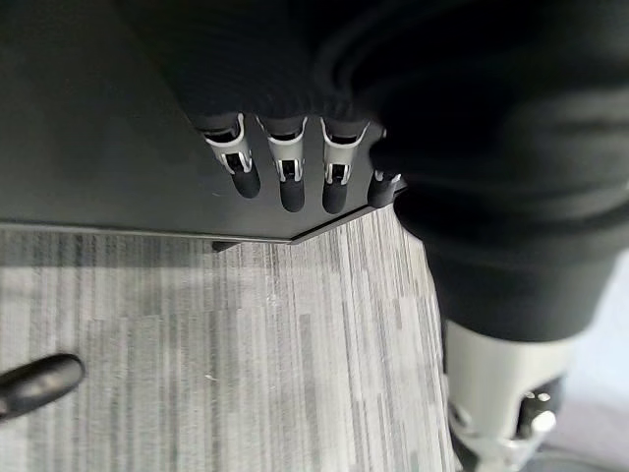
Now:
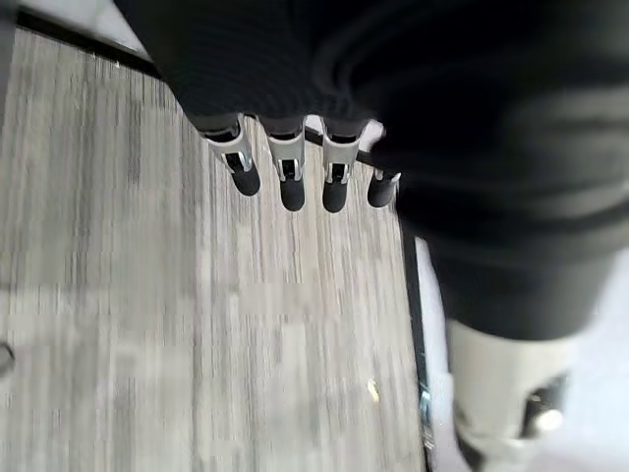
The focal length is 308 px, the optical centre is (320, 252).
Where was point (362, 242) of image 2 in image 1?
hidden
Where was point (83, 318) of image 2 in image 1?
[273, 293]
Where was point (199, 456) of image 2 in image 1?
[355, 399]
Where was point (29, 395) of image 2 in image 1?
[251, 349]
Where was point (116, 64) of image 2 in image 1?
hidden
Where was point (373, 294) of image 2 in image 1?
hidden
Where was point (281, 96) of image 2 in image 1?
on the gripper
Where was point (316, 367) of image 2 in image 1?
[428, 334]
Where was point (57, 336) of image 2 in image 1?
[260, 307]
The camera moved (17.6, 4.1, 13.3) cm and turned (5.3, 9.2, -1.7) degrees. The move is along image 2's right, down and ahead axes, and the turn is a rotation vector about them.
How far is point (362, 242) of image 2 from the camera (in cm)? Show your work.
In image 1: hidden, so can't triangulate
Estimated depth: about 109.1 cm
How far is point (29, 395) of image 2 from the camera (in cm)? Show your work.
In image 1: (251, 349)
Lens distortion: small
With the camera's turn undone = (251, 349) rotated by (-5.3, -9.2, 1.7) degrees = (189, 384)
Disparity in x = 189 - 29 = 160 px
Pixels from centre = 189 - 320 = -131 px
Depth = (focal length * move right - pixels from centre * move ahead) / disparity = (308 * 17.6 - (-131) * 13.3) / 160 = (5420.8 - (-1742.3)) / 160 = 7163.1 / 160 = 44.8 cm
